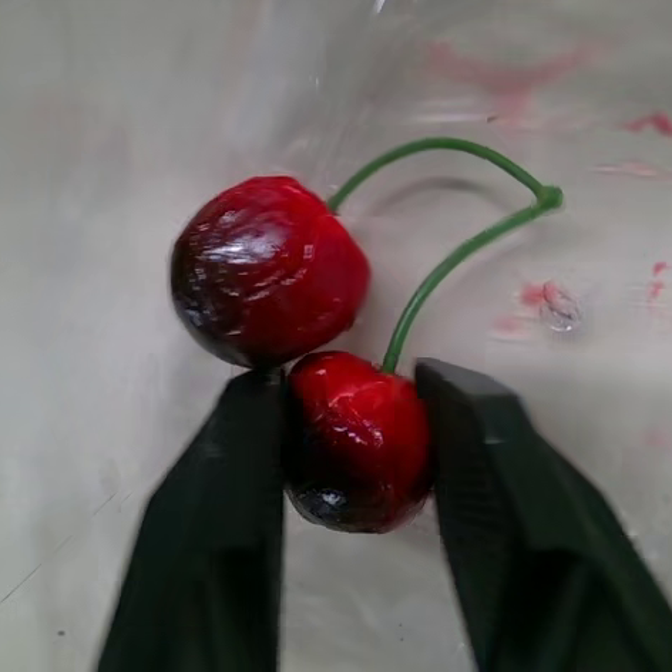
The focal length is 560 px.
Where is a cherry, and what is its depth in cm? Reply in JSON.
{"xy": [269, 274], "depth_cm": 8.3}
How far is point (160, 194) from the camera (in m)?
0.108
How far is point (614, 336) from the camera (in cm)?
9.7
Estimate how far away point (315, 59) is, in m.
0.099
